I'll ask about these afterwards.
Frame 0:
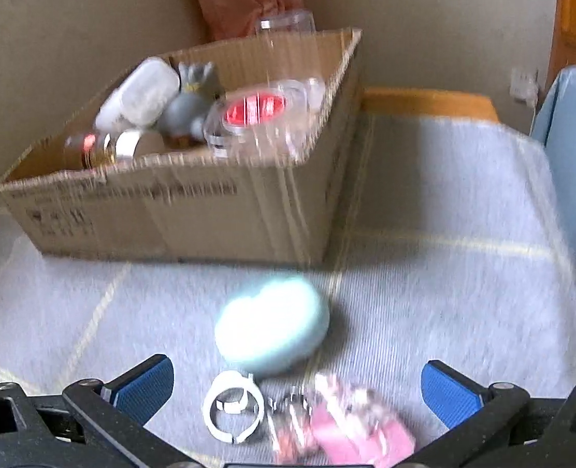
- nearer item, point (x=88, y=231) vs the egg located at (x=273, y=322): the egg located at (x=273, y=322)
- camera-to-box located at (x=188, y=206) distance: 206 mm
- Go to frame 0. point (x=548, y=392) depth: 146 mm
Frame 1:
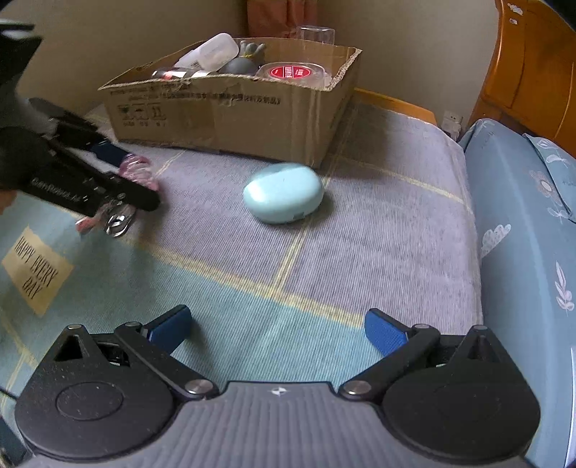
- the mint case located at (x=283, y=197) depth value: 181 mm
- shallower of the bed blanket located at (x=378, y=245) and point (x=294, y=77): the bed blanket located at (x=378, y=245)
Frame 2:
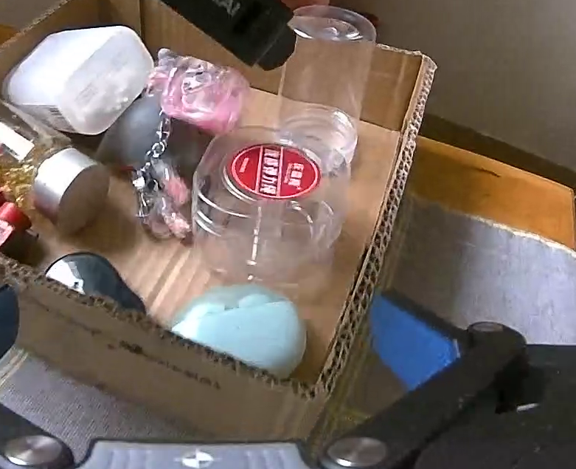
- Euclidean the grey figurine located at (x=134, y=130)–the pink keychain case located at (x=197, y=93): 40 mm
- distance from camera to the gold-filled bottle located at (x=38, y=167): 254 mm
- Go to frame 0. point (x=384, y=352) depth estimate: 183 mm
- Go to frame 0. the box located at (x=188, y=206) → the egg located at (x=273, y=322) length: 79 mm
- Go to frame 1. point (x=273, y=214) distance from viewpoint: 183 mm
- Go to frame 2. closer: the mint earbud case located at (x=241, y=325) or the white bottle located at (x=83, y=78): the mint earbud case
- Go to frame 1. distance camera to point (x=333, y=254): 178 mm
